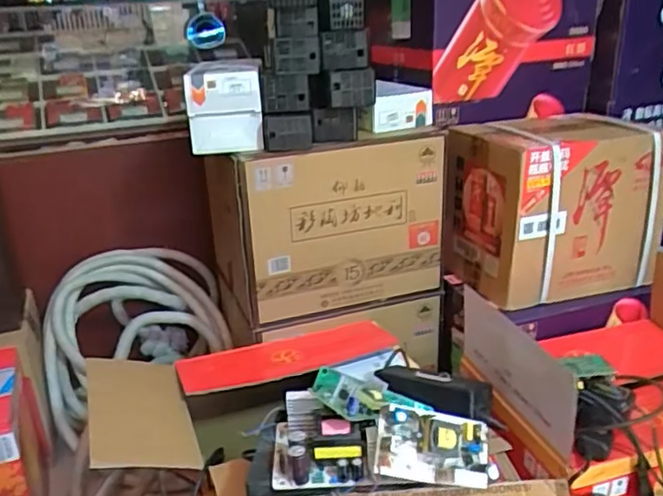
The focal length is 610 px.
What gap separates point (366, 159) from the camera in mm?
1045

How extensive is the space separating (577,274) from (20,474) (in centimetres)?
97.2

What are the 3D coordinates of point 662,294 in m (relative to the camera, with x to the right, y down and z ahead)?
(0.582, 0.082, 1.102)

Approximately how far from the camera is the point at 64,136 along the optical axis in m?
1.214

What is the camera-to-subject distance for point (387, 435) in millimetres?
623

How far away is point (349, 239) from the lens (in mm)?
1085

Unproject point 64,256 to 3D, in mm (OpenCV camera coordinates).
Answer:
(-601, 19, 1352)

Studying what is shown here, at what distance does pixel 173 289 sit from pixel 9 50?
0.622 m

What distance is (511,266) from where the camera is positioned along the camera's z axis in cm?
103.1

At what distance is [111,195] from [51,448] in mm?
521

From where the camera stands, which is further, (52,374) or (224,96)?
(52,374)

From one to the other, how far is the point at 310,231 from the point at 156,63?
623mm

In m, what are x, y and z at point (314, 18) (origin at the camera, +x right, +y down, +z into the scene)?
(-0.028, -0.363, 0.967)

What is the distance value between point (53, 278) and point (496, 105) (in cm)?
103.4

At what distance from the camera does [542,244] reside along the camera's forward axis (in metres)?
1.042

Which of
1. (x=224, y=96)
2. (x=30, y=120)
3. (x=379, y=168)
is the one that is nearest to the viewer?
(x=224, y=96)

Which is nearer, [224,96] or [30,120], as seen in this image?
[224,96]

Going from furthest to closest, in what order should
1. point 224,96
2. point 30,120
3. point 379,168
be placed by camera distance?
point 30,120 → point 379,168 → point 224,96

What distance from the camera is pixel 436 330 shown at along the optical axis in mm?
1218

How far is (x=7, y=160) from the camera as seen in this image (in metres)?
1.198

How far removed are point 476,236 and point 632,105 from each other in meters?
0.417

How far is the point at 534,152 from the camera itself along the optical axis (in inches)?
37.78

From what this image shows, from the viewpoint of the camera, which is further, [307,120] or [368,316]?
[368,316]
